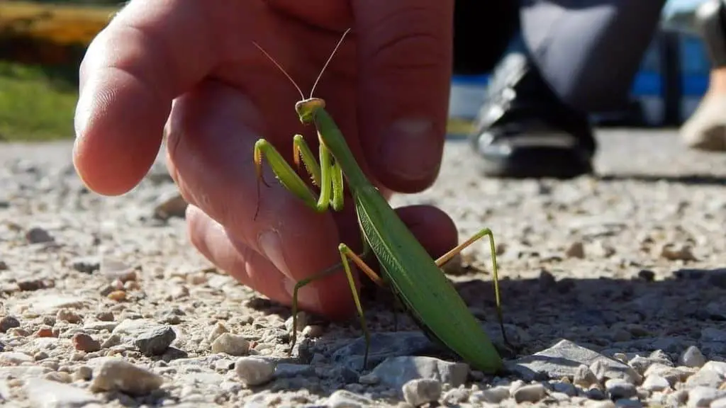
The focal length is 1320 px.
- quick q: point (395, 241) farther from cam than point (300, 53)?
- no
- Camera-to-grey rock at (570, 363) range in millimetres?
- 267 millimeters
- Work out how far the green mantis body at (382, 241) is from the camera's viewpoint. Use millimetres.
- 275 millimeters
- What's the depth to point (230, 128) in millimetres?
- 312 millimeters
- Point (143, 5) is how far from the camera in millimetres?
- 316 millimeters
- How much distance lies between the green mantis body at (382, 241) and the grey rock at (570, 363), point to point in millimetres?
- 46 millimeters
